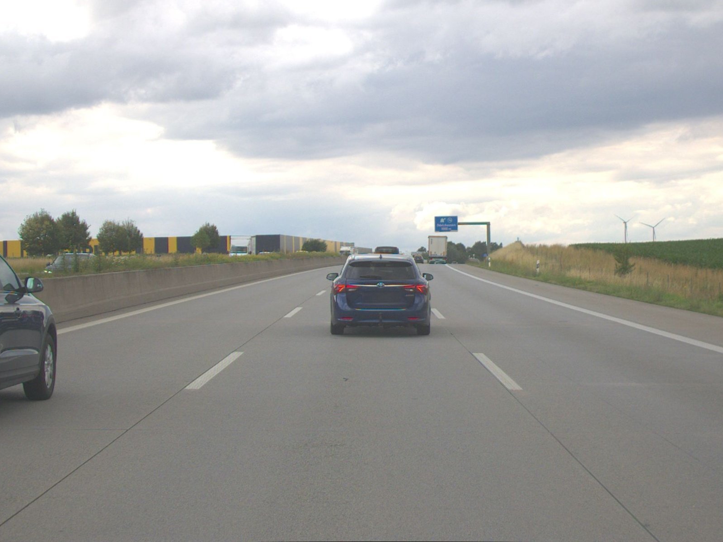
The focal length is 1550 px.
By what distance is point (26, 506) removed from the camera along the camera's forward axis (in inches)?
360

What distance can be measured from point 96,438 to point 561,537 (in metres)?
5.06

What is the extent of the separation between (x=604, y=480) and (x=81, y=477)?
11.4ft

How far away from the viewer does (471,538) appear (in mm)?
8215

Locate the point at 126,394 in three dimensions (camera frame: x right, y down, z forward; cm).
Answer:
(-242, 127, 1594)

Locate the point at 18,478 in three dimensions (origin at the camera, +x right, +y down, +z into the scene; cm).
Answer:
(-226, 136, 1024)

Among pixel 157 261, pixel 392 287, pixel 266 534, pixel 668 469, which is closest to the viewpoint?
pixel 266 534

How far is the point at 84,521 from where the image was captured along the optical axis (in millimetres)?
8609

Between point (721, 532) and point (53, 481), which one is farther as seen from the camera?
point (53, 481)

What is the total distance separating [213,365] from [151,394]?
3.90 metres

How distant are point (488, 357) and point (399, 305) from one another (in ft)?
11.3

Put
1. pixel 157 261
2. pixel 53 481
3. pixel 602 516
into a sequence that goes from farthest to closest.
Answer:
pixel 157 261 > pixel 53 481 > pixel 602 516

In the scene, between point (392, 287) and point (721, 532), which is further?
point (392, 287)

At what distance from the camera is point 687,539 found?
818cm

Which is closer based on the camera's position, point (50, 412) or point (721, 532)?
point (721, 532)

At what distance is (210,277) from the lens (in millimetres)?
55721

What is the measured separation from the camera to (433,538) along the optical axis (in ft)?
26.9

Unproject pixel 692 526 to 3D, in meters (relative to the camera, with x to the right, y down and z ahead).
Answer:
(1.85, 1.41, 8.61)

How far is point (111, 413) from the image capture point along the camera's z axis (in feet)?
46.5

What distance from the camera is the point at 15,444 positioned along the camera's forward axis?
39.3ft

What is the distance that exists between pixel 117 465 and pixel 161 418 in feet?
9.94

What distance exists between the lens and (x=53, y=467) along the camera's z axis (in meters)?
10.7

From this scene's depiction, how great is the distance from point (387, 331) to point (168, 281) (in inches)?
713
